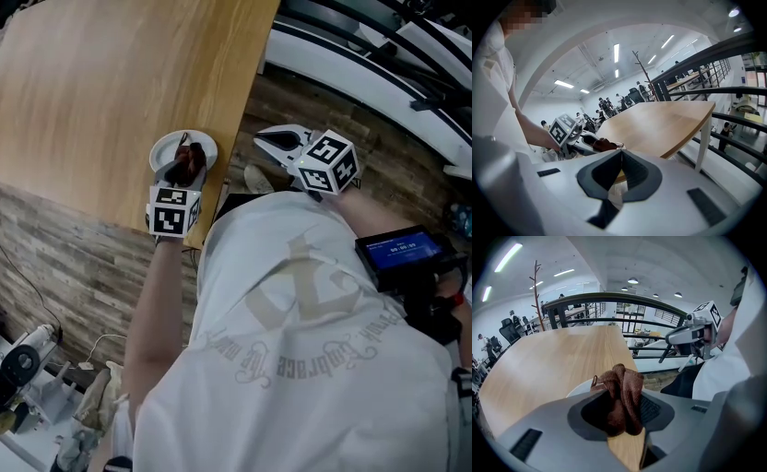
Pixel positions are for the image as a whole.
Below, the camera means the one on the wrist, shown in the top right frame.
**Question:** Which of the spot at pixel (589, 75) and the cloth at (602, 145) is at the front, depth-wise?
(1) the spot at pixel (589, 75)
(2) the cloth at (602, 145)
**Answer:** 2

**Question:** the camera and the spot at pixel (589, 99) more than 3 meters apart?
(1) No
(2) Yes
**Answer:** 2

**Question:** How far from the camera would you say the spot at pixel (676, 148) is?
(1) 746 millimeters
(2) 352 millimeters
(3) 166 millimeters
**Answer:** 3

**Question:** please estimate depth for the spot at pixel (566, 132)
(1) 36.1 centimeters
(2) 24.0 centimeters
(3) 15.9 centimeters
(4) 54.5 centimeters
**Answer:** 3

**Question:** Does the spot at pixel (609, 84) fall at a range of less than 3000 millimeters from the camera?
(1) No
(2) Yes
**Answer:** 1

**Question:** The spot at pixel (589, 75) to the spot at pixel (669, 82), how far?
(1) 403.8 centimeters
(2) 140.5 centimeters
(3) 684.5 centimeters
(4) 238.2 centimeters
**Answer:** 1

